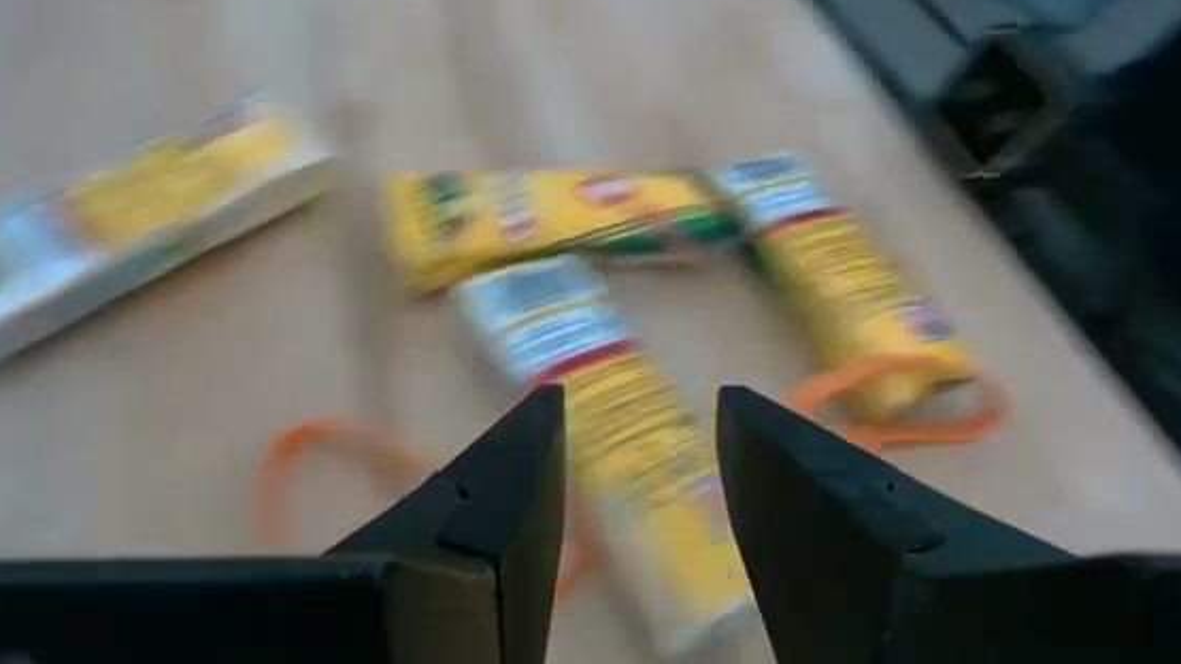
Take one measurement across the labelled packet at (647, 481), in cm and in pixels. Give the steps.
True size ≈ 9.5 cm
Opposite edges: (522, 265), (729, 622)
Size in pixels = √((729 - 522)² + (622 - 265)²) = 413 px
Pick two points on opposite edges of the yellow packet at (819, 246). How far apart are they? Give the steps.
True size ≈ 8.9 cm
Opposite edges: (761, 161), (922, 396)
Size in pixels = √((922 - 761)² + (396 - 161)²) = 285 px
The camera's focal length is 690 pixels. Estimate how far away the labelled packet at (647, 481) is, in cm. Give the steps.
Depth = focal length × true size / size in pixels = 690 × 9.5 / 413 = 15.9 cm
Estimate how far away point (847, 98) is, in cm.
29.9
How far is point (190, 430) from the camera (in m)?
0.155
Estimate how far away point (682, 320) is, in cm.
20.3
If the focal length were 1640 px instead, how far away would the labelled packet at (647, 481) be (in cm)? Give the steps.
Depth = focal length × true size / size in pixels = 1640 × 9.5 / 413 = 37.7 cm
